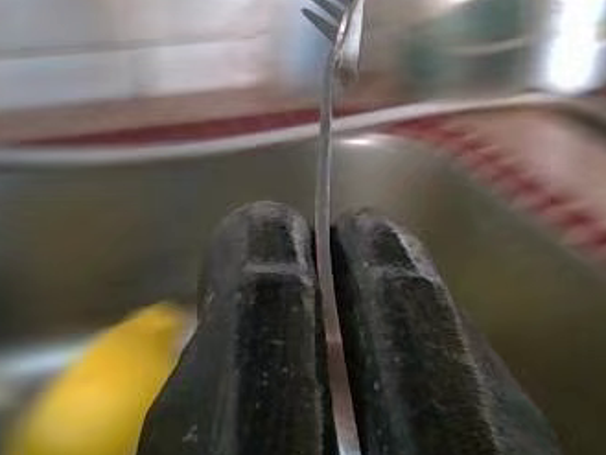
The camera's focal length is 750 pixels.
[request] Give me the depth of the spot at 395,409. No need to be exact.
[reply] 64 mm
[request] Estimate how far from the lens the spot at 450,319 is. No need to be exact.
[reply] 73 mm
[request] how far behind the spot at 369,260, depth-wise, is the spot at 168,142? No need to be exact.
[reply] 375 mm
